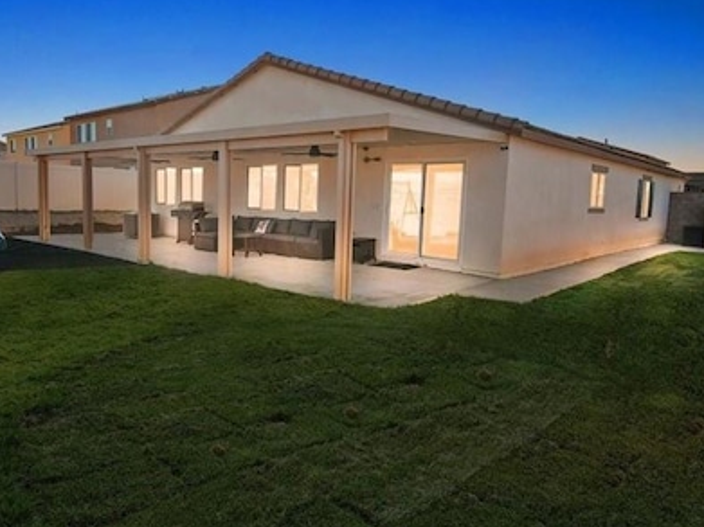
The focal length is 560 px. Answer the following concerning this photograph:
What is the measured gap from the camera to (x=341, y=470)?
343cm

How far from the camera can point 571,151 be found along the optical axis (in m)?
13.0

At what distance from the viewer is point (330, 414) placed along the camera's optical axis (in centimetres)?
429

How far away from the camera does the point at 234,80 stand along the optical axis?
48.5 feet

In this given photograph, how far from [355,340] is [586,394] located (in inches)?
90.9

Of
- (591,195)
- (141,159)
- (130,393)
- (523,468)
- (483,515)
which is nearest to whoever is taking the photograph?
(483,515)

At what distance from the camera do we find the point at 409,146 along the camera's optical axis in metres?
12.2

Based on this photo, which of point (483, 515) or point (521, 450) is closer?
point (483, 515)

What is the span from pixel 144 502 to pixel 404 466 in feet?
5.08

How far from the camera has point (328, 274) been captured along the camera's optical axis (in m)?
10.9

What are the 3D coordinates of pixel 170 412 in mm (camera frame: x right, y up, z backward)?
(-1386, -1128, -4134)

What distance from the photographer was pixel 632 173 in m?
17.6

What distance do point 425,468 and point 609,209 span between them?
47.3ft

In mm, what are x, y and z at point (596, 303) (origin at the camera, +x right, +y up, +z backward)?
(3647, -583, -8802)

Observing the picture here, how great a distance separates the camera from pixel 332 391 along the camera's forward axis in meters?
4.77

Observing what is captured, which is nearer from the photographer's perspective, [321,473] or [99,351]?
[321,473]

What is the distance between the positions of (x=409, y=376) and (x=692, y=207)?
20.4 metres

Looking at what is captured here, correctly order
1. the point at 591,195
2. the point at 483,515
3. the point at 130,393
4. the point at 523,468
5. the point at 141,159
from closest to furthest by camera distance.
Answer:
1. the point at 483,515
2. the point at 523,468
3. the point at 130,393
4. the point at 141,159
5. the point at 591,195

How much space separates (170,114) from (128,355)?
27.1m

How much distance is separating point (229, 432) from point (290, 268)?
779 cm

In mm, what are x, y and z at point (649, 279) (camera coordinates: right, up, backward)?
(5645, -291, -11293)

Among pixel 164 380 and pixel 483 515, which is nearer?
pixel 483 515

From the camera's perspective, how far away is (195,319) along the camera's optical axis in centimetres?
698
